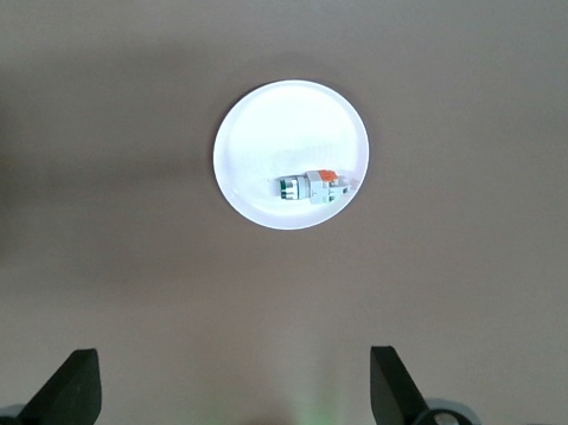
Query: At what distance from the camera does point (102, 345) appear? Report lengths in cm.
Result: 64.2 centimetres
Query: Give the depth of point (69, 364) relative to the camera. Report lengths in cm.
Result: 13.5 centimetres
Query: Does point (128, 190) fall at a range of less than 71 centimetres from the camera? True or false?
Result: True
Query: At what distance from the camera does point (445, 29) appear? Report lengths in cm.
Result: 51.8 centimetres
